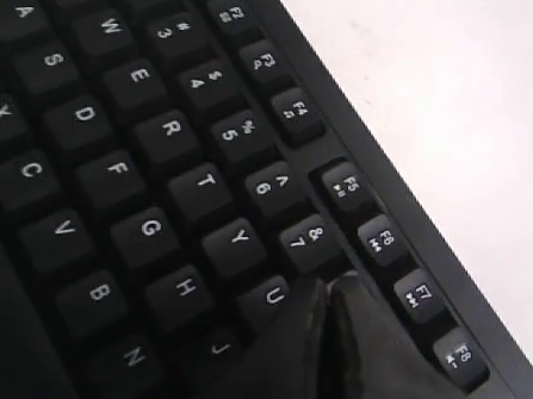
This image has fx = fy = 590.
**Question:** Q: how far are the fingertips from the keyboard at (156, 159)? Roughly is fine.
**Answer:** around 8 centimeters

